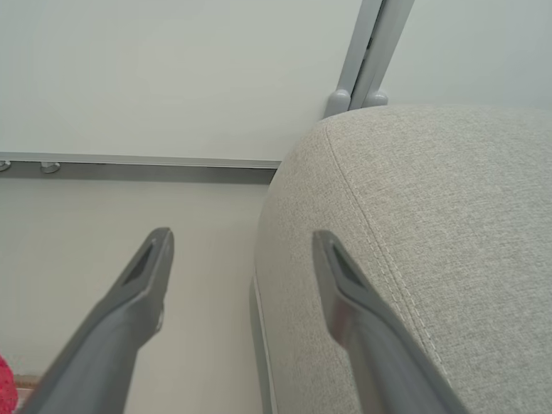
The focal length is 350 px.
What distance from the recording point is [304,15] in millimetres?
534

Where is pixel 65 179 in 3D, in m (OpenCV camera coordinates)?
(-0.439, -0.058, 0.677)

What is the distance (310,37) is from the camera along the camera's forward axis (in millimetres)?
558

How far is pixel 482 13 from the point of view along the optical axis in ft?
1.895

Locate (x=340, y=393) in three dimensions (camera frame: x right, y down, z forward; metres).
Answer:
(0.040, 0.116, 0.222)

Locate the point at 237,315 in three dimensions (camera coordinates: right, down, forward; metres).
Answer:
(-0.059, 0.168, 0.535)

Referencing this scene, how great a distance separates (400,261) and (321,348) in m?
0.080

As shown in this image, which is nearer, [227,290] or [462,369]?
[462,369]

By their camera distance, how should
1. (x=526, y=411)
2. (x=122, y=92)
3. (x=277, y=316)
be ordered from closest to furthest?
(x=526, y=411), (x=277, y=316), (x=122, y=92)

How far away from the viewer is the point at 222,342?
501 mm

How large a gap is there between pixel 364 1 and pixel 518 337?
51.1 cm

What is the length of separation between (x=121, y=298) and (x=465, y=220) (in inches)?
9.14

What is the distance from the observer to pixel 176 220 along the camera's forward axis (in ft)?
2.140

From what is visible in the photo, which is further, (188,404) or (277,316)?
(188,404)

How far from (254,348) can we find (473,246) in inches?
14.22

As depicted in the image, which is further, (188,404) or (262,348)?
(262,348)

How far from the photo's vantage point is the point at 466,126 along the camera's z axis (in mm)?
330

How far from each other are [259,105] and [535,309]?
512 mm

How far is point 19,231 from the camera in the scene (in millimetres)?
567

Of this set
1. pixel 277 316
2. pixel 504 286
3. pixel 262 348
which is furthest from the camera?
pixel 262 348

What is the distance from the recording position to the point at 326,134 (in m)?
0.352

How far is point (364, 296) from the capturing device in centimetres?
8.2

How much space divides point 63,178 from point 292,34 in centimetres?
52.9
